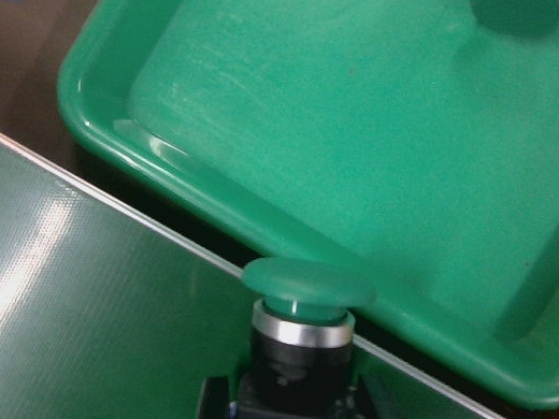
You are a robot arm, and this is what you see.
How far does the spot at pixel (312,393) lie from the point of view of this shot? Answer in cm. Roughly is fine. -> 13cm.
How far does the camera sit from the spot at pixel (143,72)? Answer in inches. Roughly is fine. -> 9in.
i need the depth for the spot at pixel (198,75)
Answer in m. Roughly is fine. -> 0.23m.
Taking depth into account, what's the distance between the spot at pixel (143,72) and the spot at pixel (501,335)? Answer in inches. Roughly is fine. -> 8in.
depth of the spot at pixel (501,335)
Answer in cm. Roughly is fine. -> 22cm.
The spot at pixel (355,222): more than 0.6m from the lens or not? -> No.
